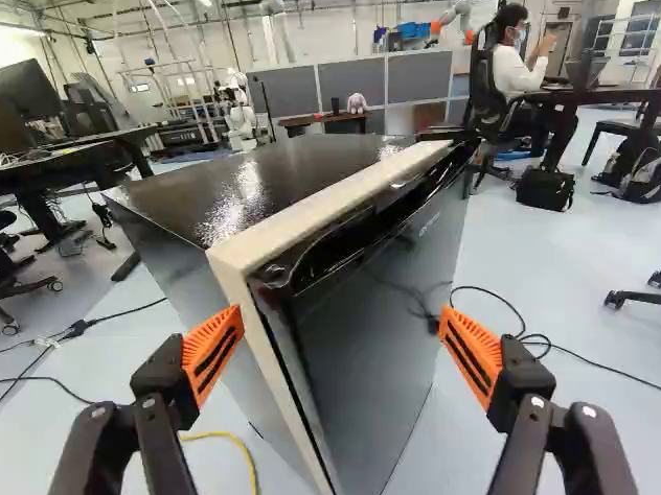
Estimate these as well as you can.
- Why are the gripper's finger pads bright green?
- They are orange, not green.
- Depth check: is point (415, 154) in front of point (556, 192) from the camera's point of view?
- Yes
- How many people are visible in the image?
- One.
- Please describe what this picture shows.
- The picture shows a gripper with two orange fingers in front of a large, glossy dark box-shaped appliance with a pale edge, in a workshop-like room where a masked person sits at a desk in the background.
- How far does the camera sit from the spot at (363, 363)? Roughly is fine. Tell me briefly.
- Its depth is about 288 millimeters.
